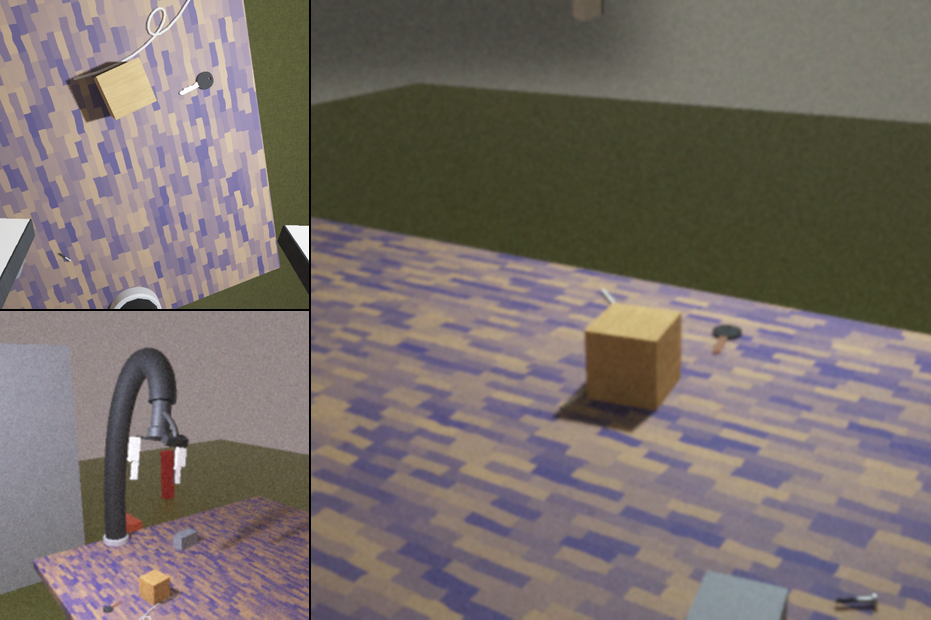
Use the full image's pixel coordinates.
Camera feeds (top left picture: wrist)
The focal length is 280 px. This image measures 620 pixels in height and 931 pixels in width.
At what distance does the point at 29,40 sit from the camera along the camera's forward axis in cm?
35.1

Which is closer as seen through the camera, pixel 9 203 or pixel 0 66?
pixel 0 66

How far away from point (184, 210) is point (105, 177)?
0.480 ft

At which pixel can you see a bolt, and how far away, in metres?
(64, 256), 0.427 metres

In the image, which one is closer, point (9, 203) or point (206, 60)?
point (9, 203)

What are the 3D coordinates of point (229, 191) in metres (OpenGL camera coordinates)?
(0.128, -0.064, -0.485)

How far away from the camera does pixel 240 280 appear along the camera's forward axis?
536 millimetres

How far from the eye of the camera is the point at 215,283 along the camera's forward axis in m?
0.522

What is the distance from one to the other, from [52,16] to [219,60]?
0.247 m

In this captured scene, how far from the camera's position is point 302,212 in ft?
4.563

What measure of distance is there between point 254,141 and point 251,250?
0.680 ft

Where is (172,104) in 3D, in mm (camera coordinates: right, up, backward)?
(27, 76, -422)

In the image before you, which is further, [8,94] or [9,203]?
[9,203]

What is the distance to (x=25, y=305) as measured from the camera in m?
0.433

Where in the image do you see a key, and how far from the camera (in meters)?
[200, 82], 0.423 meters

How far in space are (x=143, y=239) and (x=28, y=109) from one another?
0.895 feet

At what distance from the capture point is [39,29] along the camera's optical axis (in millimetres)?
351

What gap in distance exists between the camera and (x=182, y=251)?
487mm

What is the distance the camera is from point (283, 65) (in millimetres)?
1182

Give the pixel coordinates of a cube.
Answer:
(125,88)
